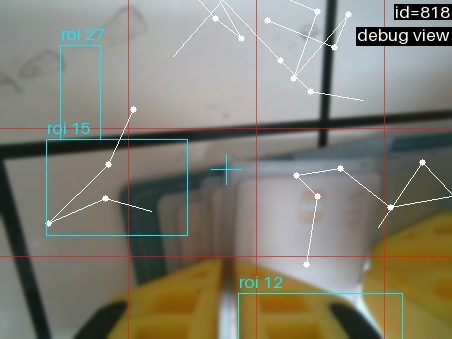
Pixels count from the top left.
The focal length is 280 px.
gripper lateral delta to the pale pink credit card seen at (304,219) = 1 in right
